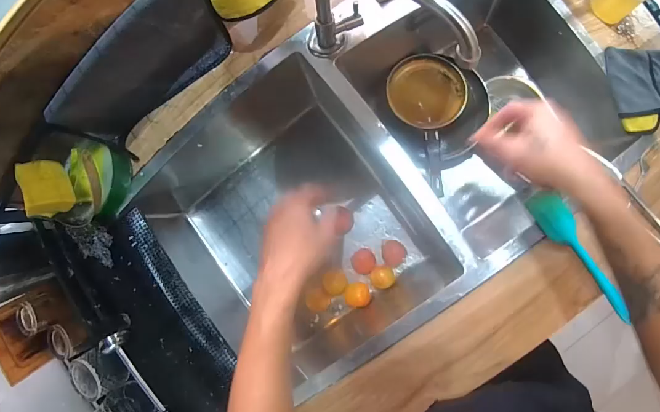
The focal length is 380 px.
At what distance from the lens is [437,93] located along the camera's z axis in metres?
0.66

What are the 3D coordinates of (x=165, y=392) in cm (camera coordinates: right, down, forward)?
(-29.6, 30.5, 55.3)

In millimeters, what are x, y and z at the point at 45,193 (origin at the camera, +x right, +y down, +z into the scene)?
(-407, -40, 430)

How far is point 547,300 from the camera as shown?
1.537 ft

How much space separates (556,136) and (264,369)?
0.40 m

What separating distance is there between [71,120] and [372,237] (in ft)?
1.84

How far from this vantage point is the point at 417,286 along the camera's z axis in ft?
2.25

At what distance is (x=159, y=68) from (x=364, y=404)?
0.60 meters

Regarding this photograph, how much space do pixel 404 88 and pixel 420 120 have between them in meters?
0.07

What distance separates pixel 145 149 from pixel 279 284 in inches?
13.44

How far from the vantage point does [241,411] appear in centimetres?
37.7

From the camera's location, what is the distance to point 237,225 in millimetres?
758

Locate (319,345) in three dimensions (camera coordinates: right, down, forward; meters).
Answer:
(-0.027, 0.308, 0.801)

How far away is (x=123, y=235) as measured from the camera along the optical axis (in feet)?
1.89

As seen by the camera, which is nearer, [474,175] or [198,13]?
[198,13]

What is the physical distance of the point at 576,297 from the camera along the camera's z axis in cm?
46.0

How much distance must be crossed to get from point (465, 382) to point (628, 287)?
0.954 feet

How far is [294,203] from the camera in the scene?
495mm

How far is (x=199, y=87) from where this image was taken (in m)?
0.55
